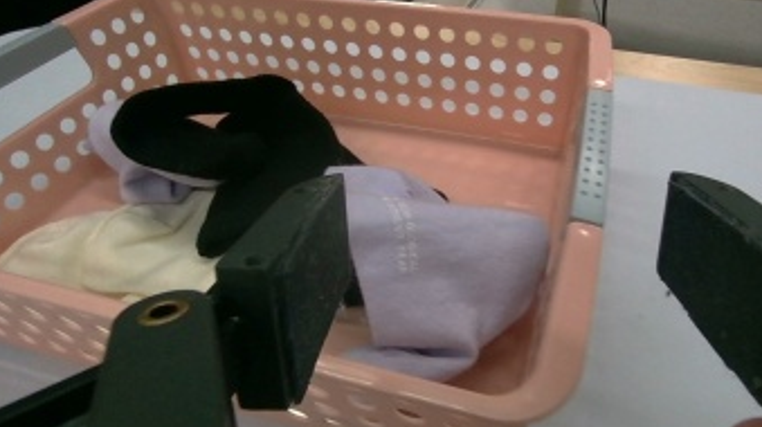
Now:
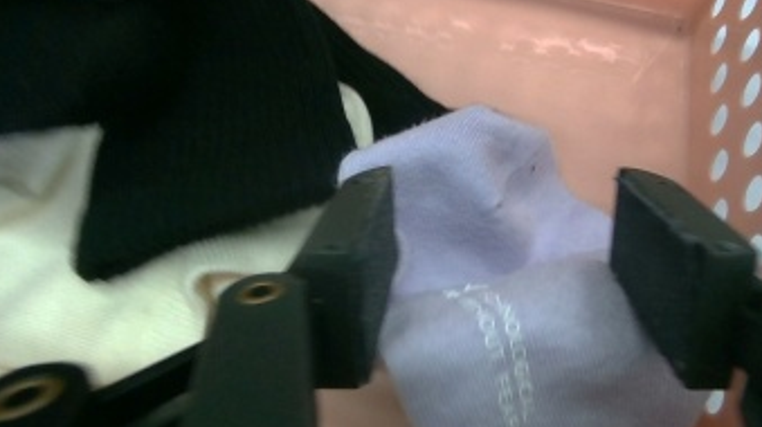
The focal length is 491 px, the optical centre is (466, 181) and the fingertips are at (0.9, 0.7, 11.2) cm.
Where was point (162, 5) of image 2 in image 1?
[262, 135]
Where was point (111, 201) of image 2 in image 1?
[223, 212]
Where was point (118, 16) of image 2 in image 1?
[239, 136]
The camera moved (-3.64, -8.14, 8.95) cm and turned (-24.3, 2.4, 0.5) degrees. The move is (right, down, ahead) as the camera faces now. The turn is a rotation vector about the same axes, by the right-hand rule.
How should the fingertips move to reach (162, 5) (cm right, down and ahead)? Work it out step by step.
Same point in image 1: (262, 135)
Lens distortion: small
With the camera's turn undone = (262, 135) rotated by (24.3, -2.4, -0.5) degrees = (204, -100)
Parallax in y = -100 - 5 = -105 px
Pixels from centre = -100 - 181 = -281 px
Depth = (focal length · move down - pixels from centre · move ahead) / parallax = (491 · (-8.14) - (-281) · 8.95) / (-105) = (-3996.74 - (-2514.95)) / (-105) = -1481.79 / (-105) = 14.1 cm
Right of the camera ≈ -8.8 cm
Down from the camera ≈ -5.2 cm
Offset = (right, down, depth) - fingertips = (-8.8, -5.2, 14.1) - (0.9, 0.7, 11.2) = (-9.7, -5.9, 2.9) cm
If I closed now, would that point be between the fingertips? no
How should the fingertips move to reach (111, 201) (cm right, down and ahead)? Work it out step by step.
Same point in image 1: (223, 212)
Lens distortion: small
With the camera's turn undone = (223, 212) rotated by (24.3, -2.4, -0.5) degrees = (179, -4)
Parallax in y = -4 - 201 = -205 px
Pixels from centre = -4 - 181 = -185 px
Depth = (focal length · move down - pixels from centre · move ahead) / parallax = (491 · (-8.14) - (-185) · 8.95) / (-205) = (-3996.74 - (-1655.75)) / (-205) = -2340.99 / (-205) = 11.4 cm
Right of the camera ≈ -8.4 cm
Down from the camera ≈ 0.5 cm
Offset = (right, down, depth) - fingertips = (-8.4, 0.5, 11.4) - (0.9, 0.7, 11.2) = (-9.3, -0.2, 0.2) cm
If I closed now, would that point be between the fingertips? no
